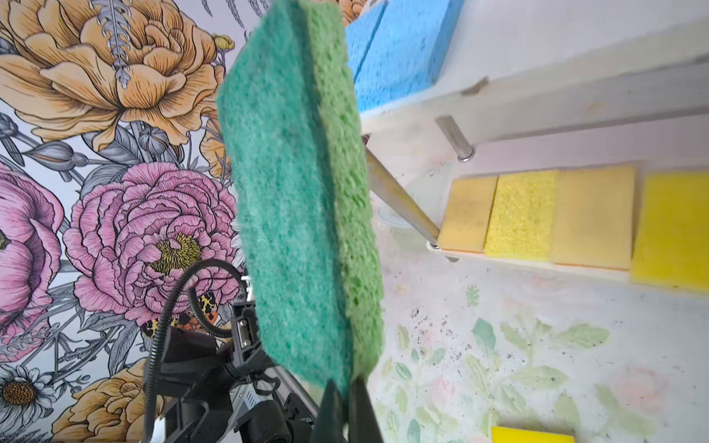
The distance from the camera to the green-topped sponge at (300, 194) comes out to 9 cm.
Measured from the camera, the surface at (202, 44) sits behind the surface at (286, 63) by 50 cm.
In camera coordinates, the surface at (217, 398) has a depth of 34 cm.
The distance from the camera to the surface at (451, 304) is 48 cm.
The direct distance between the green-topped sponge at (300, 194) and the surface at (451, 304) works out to 45 cm.
